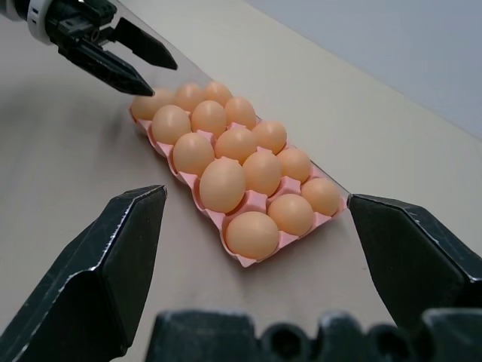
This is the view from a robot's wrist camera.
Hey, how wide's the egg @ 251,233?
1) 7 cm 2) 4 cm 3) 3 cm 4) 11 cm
2)
